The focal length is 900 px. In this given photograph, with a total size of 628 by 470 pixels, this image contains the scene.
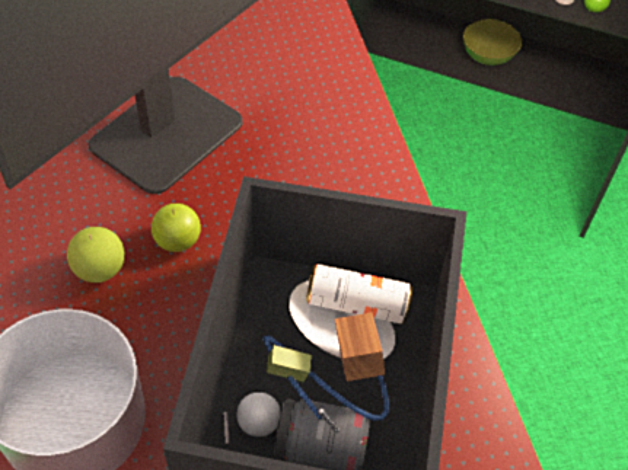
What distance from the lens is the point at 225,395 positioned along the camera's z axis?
3.935ft

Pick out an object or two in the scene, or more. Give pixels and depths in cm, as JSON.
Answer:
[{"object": "block", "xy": [360, 347], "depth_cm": 108.0}, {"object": "can", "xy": [359, 294], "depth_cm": 116.2}, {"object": "ball", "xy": [258, 413], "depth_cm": 112.6}]

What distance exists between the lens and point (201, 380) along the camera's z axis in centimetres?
107.2

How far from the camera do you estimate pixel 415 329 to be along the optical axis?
4.170ft

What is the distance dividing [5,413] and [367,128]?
72.9cm

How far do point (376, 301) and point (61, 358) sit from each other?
442 mm

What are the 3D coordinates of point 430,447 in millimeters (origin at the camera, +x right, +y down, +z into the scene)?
(128, 235, 989)

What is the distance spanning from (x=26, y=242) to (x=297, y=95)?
20.40 inches

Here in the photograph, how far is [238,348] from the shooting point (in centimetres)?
124.3

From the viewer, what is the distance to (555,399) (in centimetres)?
209.2

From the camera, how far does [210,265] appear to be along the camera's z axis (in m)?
1.327

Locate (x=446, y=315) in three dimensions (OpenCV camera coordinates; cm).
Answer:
(16.0, 9.7, 109.1)

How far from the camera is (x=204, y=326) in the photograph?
3.509 feet

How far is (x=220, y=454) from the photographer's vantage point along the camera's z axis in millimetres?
974

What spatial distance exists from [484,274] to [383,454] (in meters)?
1.199
